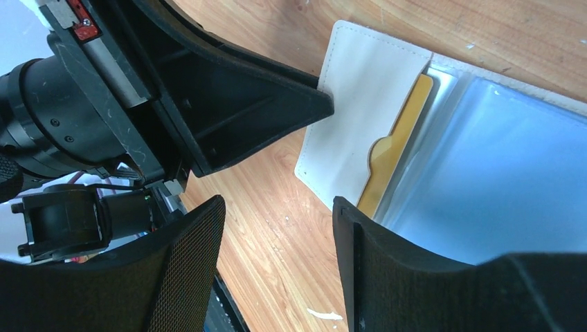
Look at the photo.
Q1. Out of pixel (133, 312) and pixel (314, 160), which one is the farther away?
(A) pixel (133, 312)
(B) pixel (314, 160)
A1. (B) pixel (314, 160)

Q2. Of pixel (545, 54) and pixel (331, 137), which one is farther from the camera?
(A) pixel (331, 137)
(B) pixel (545, 54)
A2. (A) pixel (331, 137)

Q3. Given pixel (504, 163) and pixel (347, 59), return the one closer to the camera.
(A) pixel (347, 59)
(B) pixel (504, 163)
A3. (B) pixel (504, 163)

Q4. Where along the depth axis is pixel (176, 137), counting from the camera?
(A) 67.8cm
(B) 31.5cm
(C) 14.6cm
(D) 146.2cm
A4. (C) 14.6cm

Q5. Let me check the distance from pixel (314, 160) to pixel (133, 312).
(A) 14.6cm
(B) 21.5cm
A5. (A) 14.6cm

